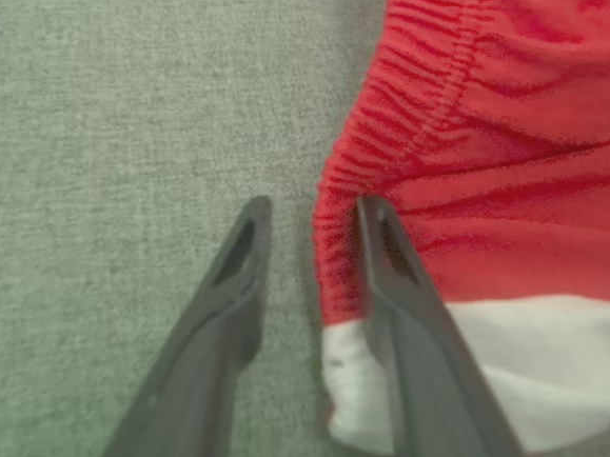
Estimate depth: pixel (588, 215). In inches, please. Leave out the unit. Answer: 4.5
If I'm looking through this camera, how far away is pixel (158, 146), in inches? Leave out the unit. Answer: 4.7
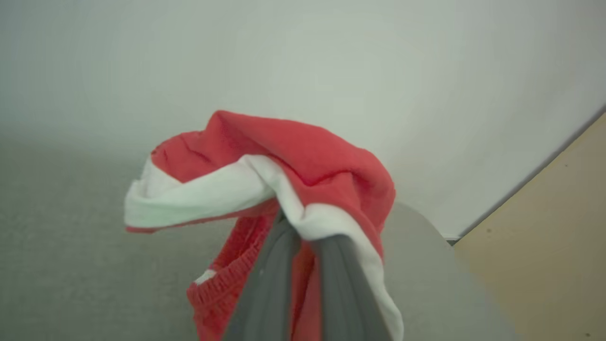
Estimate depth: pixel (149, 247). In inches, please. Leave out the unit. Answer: 8.8
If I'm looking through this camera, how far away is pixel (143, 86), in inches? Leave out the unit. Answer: 14.8
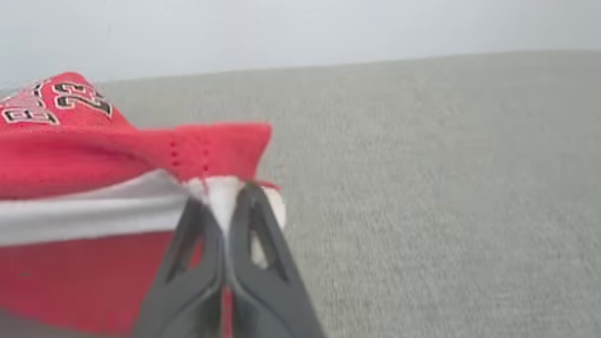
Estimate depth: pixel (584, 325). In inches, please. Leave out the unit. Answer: 8.7
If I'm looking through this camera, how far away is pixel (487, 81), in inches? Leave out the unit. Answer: 16.5
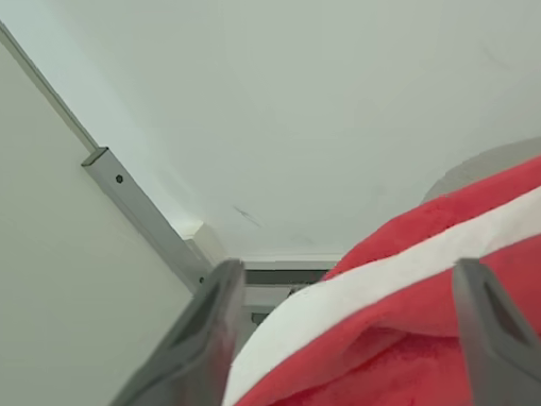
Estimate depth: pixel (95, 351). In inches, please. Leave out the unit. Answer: 31.6
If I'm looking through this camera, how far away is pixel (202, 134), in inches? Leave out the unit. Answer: 32.0
